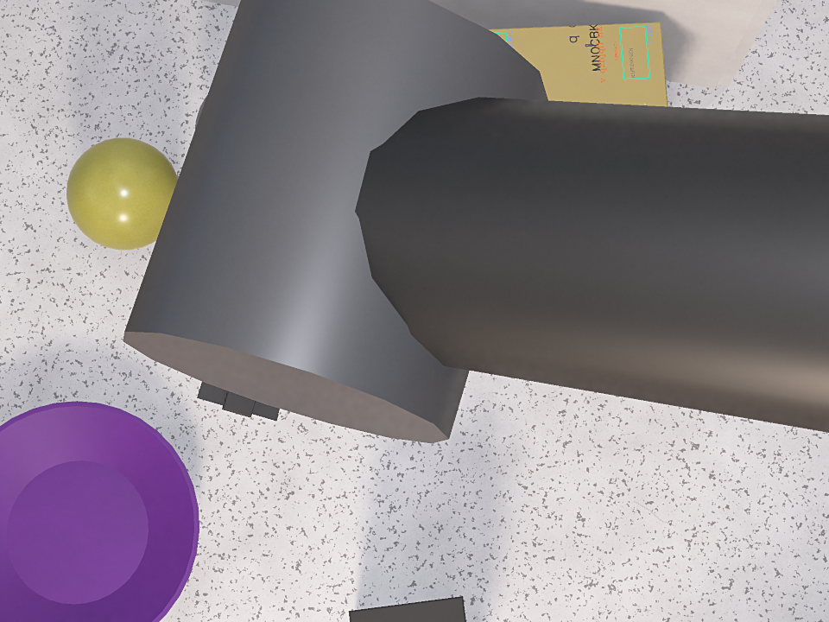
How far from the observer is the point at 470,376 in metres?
0.860

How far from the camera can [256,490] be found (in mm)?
846

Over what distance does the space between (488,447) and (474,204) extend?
46.9 cm

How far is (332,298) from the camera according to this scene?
411 mm

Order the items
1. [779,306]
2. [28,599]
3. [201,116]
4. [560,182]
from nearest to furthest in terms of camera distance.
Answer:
[779,306] → [560,182] → [201,116] → [28,599]

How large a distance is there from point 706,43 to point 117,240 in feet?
1.189

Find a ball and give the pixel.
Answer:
(121, 193)

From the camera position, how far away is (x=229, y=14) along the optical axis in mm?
912

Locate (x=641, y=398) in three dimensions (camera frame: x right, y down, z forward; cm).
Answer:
(6.3, 2.4, 39.8)

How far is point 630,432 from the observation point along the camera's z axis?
0.852 metres

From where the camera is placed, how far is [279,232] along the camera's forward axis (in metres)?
0.415

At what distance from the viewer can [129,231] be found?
2.722 feet

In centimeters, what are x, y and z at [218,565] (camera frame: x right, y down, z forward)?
(-11.4, 14.9, 83.7)

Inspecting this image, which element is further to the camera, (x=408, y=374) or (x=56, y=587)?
(x=56, y=587)

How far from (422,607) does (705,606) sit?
0.179 metres

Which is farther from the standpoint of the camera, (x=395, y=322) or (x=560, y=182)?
(x=395, y=322)

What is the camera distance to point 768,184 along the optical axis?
0.355 m

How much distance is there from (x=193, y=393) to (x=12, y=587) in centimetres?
15.2
